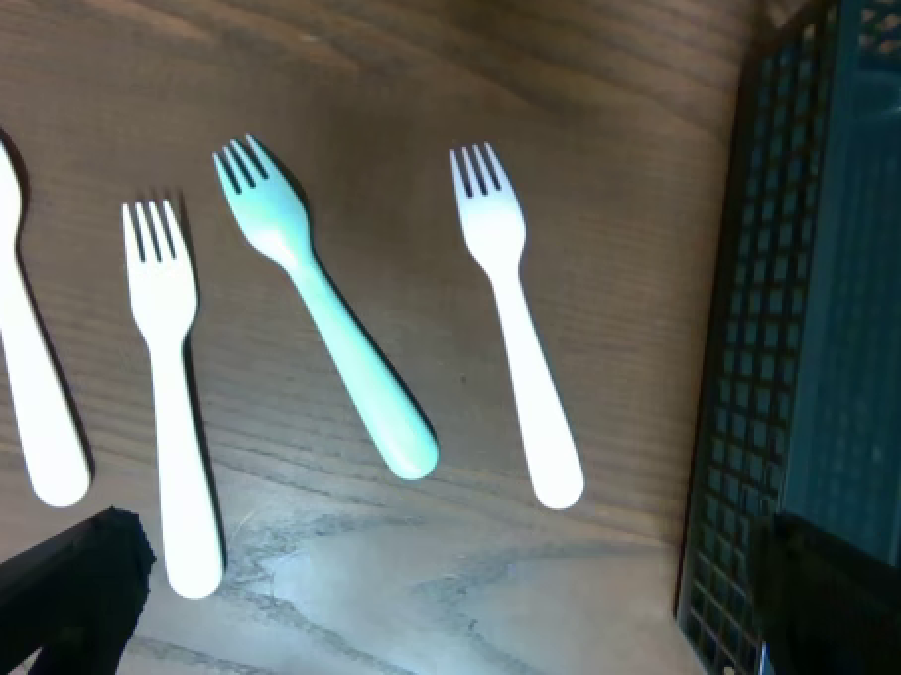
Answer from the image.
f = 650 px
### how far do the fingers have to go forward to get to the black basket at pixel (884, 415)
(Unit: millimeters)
170 millimeters.

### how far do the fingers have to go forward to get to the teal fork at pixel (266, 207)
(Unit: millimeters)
181 millimeters.

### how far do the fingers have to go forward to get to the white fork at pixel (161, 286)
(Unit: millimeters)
170 millimeters.

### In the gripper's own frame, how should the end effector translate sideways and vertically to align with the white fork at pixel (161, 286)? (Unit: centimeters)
Left 11.4 centimeters, down 3.1 centimeters.

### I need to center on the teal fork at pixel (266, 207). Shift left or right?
Left.

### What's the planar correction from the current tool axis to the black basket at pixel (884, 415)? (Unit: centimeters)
Right 20.0 centimeters, down 9.4 centimeters.

